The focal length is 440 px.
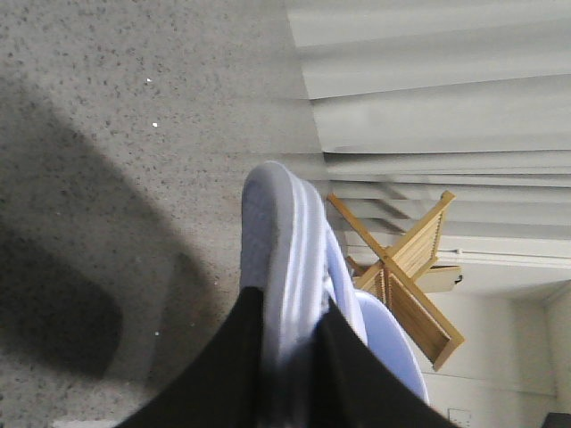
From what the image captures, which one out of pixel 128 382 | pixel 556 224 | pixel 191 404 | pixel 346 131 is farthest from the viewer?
pixel 556 224

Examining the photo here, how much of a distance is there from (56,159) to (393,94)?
65.6 cm

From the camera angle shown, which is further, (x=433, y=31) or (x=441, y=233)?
(x=441, y=233)

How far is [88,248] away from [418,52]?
1.935ft

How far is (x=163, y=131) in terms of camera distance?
292mm

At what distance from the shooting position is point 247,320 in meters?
0.09

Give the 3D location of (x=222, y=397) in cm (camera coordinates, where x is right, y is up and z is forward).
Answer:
(-1.0, -3.1, 6.8)

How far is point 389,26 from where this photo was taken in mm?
612

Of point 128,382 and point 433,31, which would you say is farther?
point 433,31

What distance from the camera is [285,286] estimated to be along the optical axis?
9.6 cm

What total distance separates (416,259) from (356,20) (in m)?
0.72

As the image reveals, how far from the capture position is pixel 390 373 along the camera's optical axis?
3.05 inches

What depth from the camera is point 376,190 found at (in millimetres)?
1111

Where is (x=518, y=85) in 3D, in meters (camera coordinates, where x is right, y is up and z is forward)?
(0.372, 0.178, 0.710)

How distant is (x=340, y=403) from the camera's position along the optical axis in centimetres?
6.8

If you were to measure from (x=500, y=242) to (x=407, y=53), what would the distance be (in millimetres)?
805

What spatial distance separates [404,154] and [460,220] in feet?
1.17

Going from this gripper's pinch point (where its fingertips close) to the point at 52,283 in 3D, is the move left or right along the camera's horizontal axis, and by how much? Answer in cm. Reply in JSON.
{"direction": "left", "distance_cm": 10.5}

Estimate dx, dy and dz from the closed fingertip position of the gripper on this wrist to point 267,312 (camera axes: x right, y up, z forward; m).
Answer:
(-0.004, 0.008, -0.021)

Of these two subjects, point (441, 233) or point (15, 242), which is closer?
point (15, 242)

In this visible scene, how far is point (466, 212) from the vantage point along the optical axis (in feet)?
3.73

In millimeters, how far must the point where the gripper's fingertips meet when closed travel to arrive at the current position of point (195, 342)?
254

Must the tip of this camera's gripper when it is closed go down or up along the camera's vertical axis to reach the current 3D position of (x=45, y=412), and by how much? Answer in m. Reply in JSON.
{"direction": "down", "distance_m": 0.064}

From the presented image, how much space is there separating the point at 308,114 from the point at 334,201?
313 millimetres

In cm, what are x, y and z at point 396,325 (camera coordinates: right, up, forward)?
(5.8, -6.8, 23.3)

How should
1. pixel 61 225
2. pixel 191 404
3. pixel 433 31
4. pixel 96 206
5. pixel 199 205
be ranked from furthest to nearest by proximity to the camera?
pixel 433 31
pixel 199 205
pixel 96 206
pixel 61 225
pixel 191 404

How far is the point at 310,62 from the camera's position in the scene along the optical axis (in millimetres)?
713
